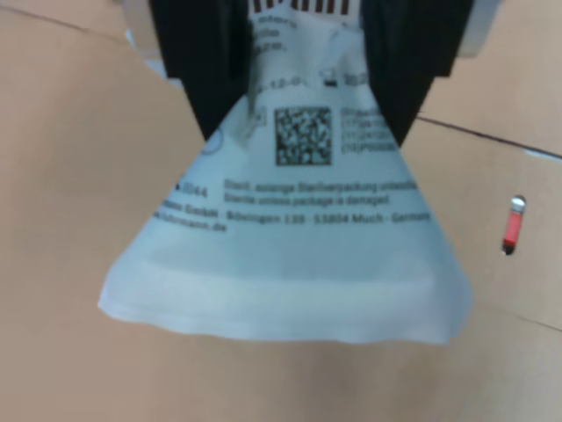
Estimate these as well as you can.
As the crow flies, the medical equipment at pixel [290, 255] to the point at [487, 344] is 6 inches.
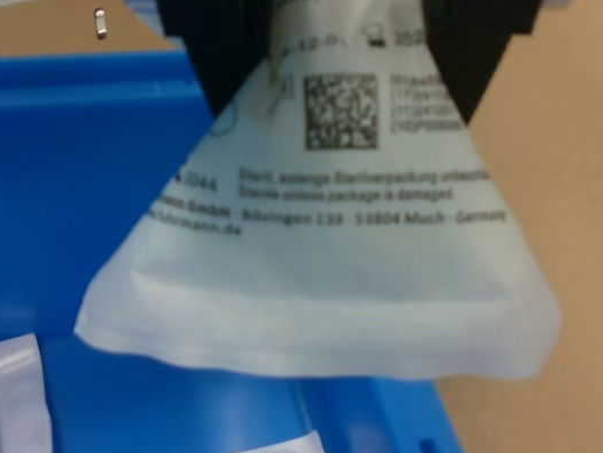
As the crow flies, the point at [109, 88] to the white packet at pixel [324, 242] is 4 inches.
